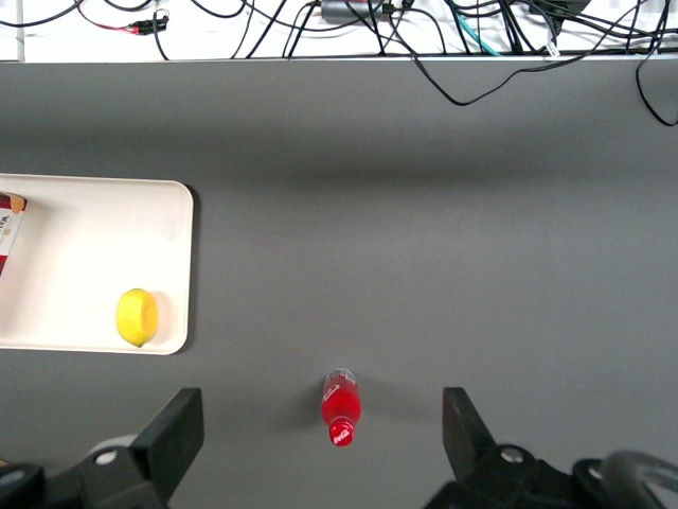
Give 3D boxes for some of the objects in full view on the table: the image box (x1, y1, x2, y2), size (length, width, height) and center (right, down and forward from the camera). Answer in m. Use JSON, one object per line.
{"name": "red bottle", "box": [321, 369, 361, 446], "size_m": [0.046, 0.043, 0.194], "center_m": [0.002, 0.188, 0.540]}

